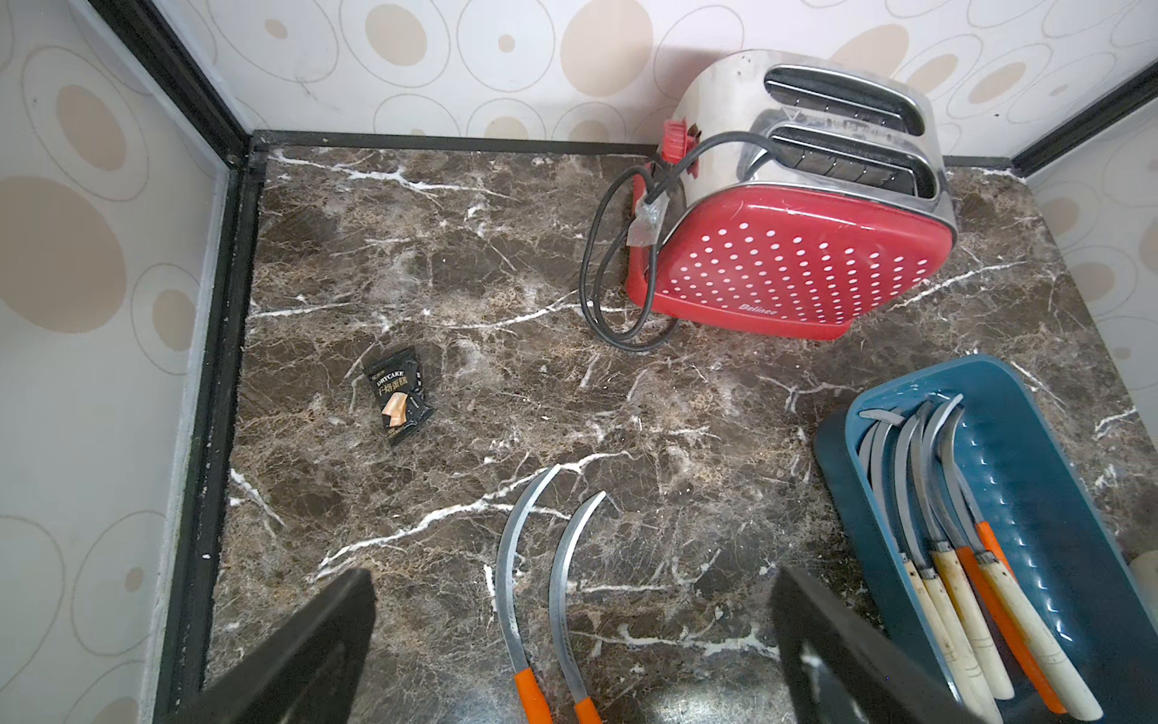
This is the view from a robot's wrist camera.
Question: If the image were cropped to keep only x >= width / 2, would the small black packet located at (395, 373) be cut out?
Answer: Yes.

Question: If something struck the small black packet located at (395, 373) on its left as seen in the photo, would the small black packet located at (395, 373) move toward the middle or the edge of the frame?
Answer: The middle.

